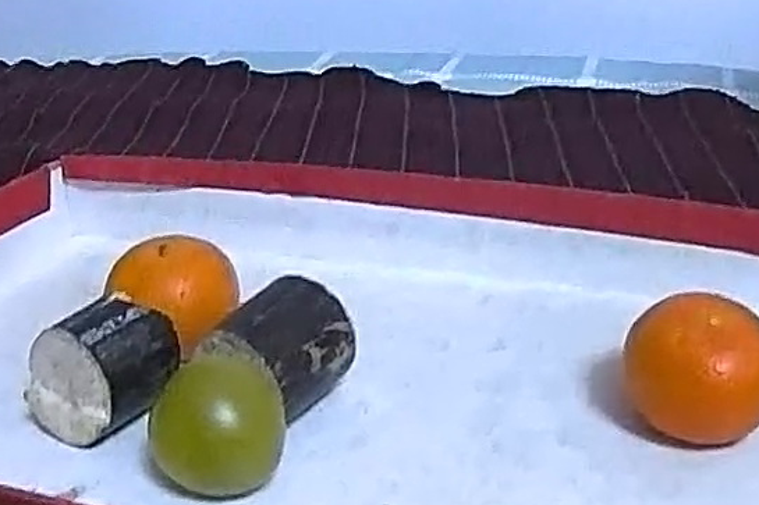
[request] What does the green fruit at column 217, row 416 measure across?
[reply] About 3.4 cm.
